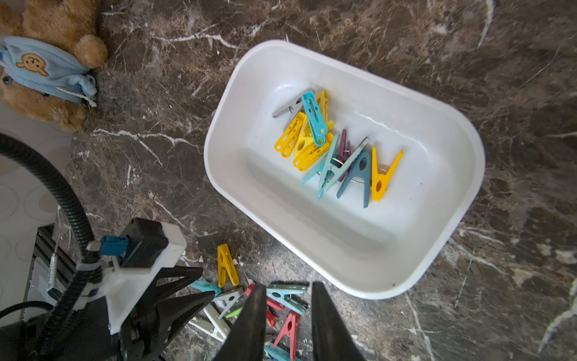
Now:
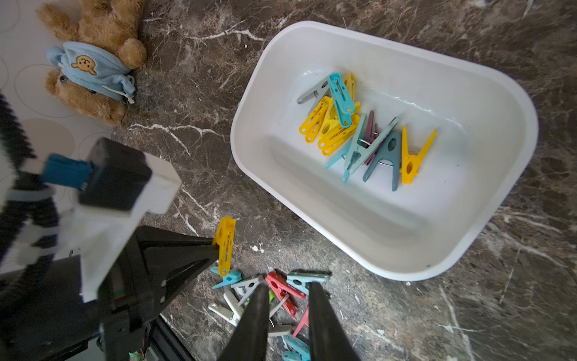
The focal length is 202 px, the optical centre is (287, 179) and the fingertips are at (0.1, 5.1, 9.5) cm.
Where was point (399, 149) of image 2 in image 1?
[370, 168]
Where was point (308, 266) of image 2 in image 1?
[286, 278]
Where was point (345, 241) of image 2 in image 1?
[317, 259]
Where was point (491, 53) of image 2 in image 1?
[451, 79]
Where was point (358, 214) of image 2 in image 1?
[333, 228]
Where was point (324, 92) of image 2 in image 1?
[299, 108]
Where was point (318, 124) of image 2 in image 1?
[293, 139]
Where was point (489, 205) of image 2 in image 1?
[449, 224]
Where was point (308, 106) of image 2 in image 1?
[283, 121]
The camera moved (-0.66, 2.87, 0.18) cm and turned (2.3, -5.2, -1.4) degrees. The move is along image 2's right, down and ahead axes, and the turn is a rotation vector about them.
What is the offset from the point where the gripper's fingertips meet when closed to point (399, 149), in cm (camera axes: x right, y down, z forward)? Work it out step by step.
In image 1: (370, 168)
Lens distortion: small
Corrected for the turn = (370, 168) rotated by (-2.3, 5.2, 1.4) degrees = (392, 178)
Parallax in y = 178 − 149 = 29 px
Pixels from centre = 178 − 179 = -1 px
Depth = (focal length × move down − pixels from centre × move ahead) ÷ parallax = (202 × 2.87 − (-1) × 0.18) ÷ 29 = (579.74 − (-0.18)) ÷ 29 = 579.92 ÷ 29 = 20.0 cm
Right of the camera ≈ 11.1 cm
Down from the camera ≈ -2.7 cm
From the fingertips = (right, down, depth) − fingertips = (11.1, -2.7, 20.0) − (0.1, 5.1, 9.5) = (11.0, -7.8, 10.5) cm
Would the fingertips close on that exact spot? no
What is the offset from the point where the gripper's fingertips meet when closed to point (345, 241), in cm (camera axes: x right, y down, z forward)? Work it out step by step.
In image 1: (317, 259)
Lens distortion: small
Corrected for the turn = (317, 259) rotated by (-2.3, 5.2, 1.4) degrees = (335, 271)
Parallax in y = 271 − 241 = 30 px
Pixels from centre = 271 − 179 = 92 px
Depth = (focal length × move down − pixels from centre × move ahead) ÷ parallax = (202 × 2.87 − 92 × 0.18) ÷ 30 = (579.74 − 16.56) ÷ 30 = 563.18 ÷ 30 = 18.8 cm
Right of the camera ≈ 5.4 cm
Down from the camera ≈ 5.4 cm
From the fingertips = (right, down, depth) − fingertips = (5.4, 5.4, 18.8) − (0.1, 5.1, 9.5) = (5.3, 0.3, 9.3) cm
Would the fingertips close on that exact spot? no
